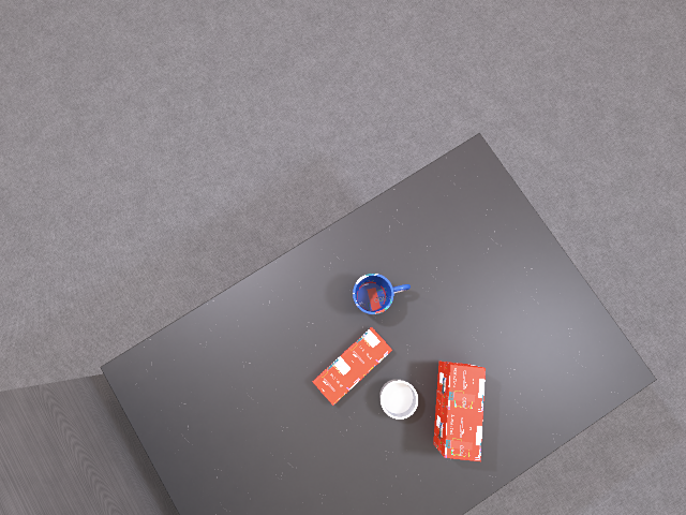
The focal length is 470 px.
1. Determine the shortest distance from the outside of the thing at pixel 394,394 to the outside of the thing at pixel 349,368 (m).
0.041
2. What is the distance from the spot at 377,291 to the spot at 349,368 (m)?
0.171
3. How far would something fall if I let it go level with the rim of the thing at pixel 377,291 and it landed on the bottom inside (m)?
0.079
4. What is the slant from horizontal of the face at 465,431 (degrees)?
0
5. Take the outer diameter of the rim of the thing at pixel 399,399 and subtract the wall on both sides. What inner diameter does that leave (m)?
0.067
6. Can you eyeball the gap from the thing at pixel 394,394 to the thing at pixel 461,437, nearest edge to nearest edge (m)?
0.044
